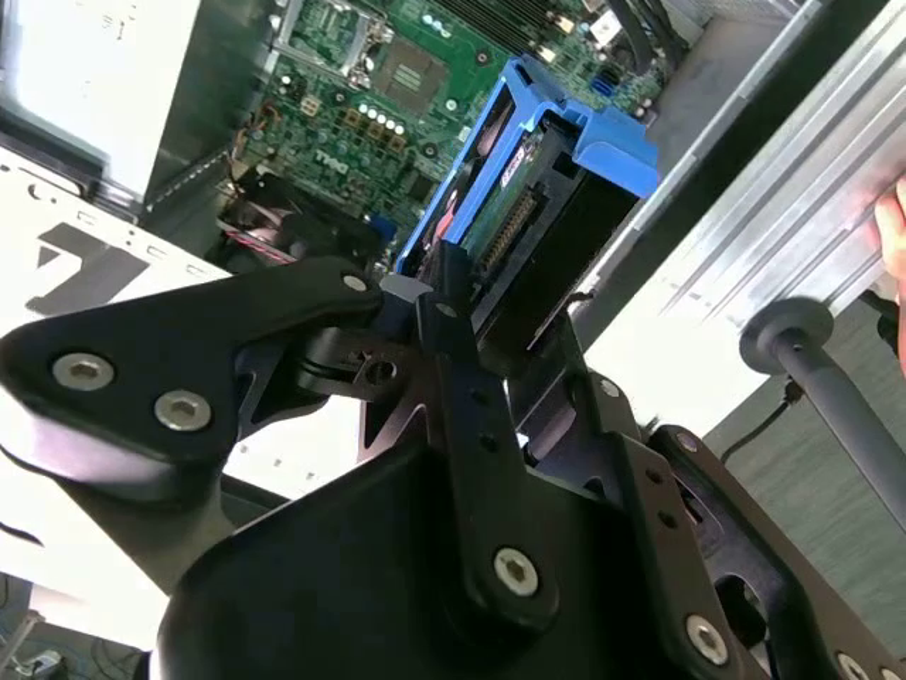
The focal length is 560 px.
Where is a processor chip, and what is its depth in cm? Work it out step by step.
Pixel: (411, 77)
Edge pixels: (383, 59), (436, 93)
Span in pixels = sqrt((436 - 383)**2 + (93 - 59)**2) = 63 px
Actual span ~ 4.3 cm
Depth = focal length * actual span / span in pixels = 560 * 4.3 / 63 = 38.2 cm
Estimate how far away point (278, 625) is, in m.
0.055
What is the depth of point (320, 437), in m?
0.608
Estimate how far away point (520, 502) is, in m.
0.075
